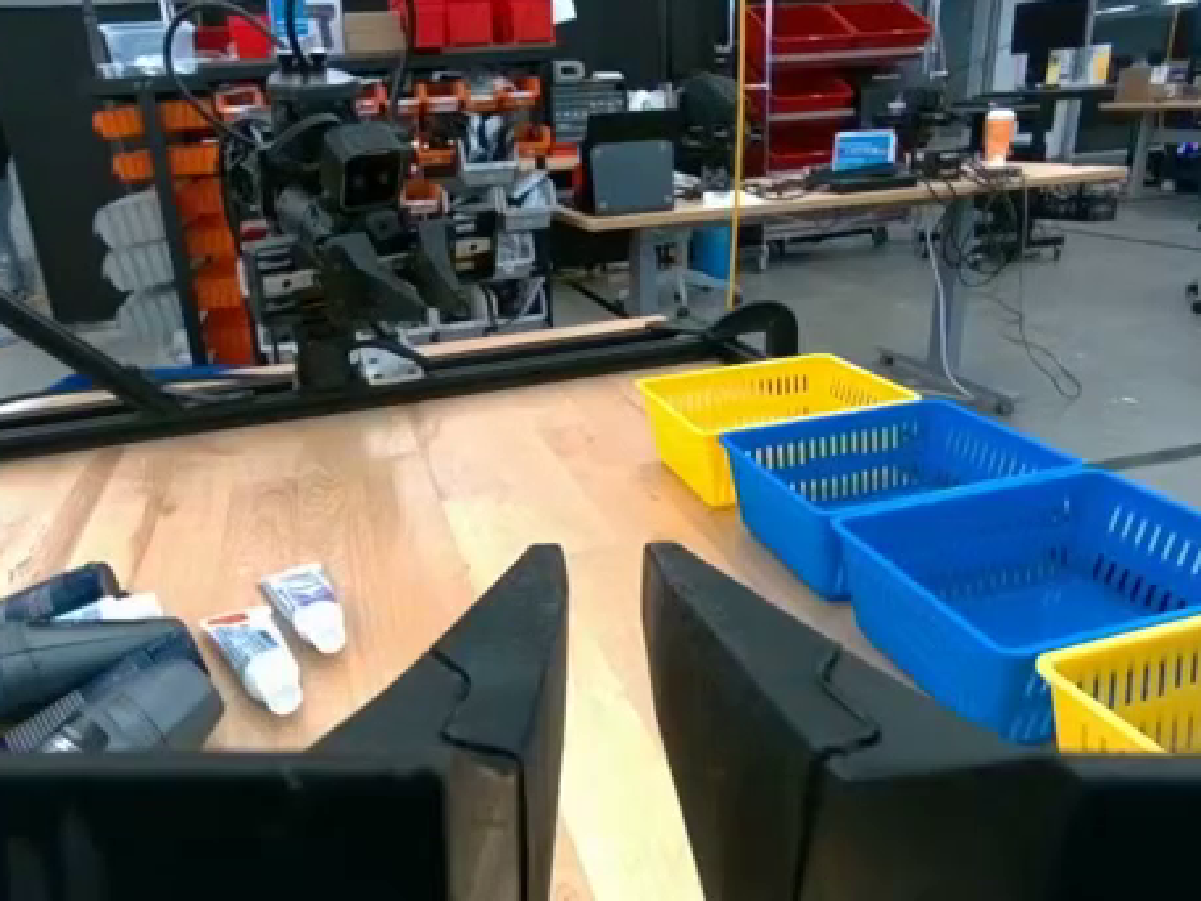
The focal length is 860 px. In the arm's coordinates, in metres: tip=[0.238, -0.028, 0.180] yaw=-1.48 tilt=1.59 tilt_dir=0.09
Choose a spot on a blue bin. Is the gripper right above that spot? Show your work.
Blue bin: at (1025, 567)
Going straight down, the gripper lands: below the image
Offset right in the image ≈ 0.223 m
Offset up in the image ≈ 0.277 m
Image right, in the arm's axes = (cos(yaw), sin(yaw)) = (cos(-1.48), sin(-1.48)) = (0.091, -0.996)
Image up, in the arm's axes = (-sin(yaw), cos(yaw)) = (0.996, 0.091)
Move = offset right × image right + offset up × image up = 0.223 × (0.091, -0.996) + 0.277 × (0.996, 0.091) = (0.296, -0.197) m
Goal = tip + move = (0.238, -0.028) + (0.296, -0.197) = (0.534, -0.225) m
Distance to move = √(0.296² + (-0.197)²) = 0.356 m
Lined up (within 0.02 m)? 0.356 ≥ 0.02, so no
